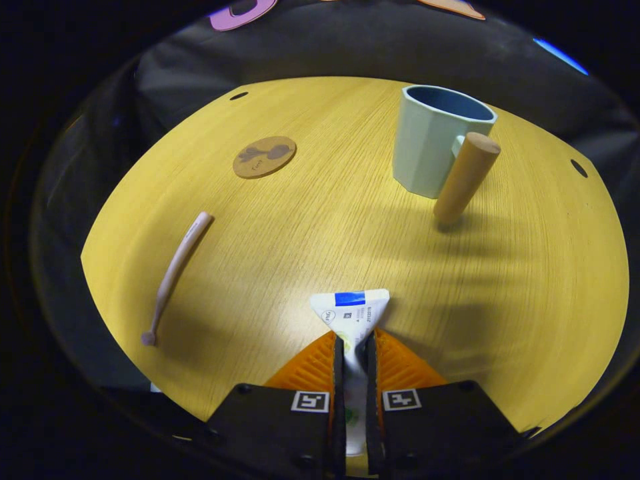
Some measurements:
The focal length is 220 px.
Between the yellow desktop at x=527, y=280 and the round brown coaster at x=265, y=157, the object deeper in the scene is the round brown coaster.
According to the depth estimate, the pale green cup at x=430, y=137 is 118 millimetres from the camera.
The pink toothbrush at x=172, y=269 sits 178 millimetres from the camera.
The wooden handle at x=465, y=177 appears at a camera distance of 96 millimetres.
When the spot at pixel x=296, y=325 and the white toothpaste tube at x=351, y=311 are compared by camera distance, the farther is the spot at pixel x=296, y=325.
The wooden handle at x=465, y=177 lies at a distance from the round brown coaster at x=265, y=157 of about 212 millimetres.
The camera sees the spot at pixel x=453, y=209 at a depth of 122 millimetres.
